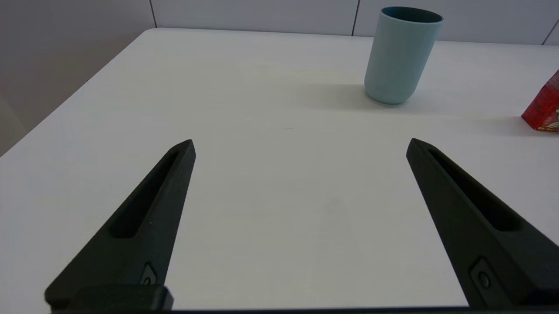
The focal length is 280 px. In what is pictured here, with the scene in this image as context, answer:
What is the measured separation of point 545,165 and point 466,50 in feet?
1.152

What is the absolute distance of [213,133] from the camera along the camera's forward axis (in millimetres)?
306

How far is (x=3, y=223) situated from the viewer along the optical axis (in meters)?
0.211

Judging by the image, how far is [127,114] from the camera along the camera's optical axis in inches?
12.84

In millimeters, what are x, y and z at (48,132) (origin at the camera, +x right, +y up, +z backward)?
(-249, 30, -295)

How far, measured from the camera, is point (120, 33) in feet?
1.818

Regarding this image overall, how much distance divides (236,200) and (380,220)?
0.391 ft

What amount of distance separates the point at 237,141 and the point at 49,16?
0.525 metres

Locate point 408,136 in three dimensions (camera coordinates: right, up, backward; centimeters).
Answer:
(14.2, 2.8, -31.8)

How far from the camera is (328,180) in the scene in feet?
0.849

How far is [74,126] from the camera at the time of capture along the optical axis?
0.306 meters

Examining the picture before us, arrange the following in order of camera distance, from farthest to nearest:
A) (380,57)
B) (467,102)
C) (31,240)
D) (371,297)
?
1. (467,102)
2. (380,57)
3. (31,240)
4. (371,297)

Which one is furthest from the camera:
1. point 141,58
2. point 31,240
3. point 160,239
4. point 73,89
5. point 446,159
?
point 73,89

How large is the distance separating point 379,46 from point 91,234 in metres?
0.341

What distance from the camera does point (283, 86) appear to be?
394mm

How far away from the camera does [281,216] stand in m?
0.226

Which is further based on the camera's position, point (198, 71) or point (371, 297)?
point (198, 71)

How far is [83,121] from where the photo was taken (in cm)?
31.2

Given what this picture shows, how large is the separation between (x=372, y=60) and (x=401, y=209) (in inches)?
7.89

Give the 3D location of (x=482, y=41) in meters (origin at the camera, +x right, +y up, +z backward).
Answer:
(0.420, 0.253, -0.588)

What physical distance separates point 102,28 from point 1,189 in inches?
17.25

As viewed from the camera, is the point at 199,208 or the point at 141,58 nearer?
the point at 199,208

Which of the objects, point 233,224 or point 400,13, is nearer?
point 233,224
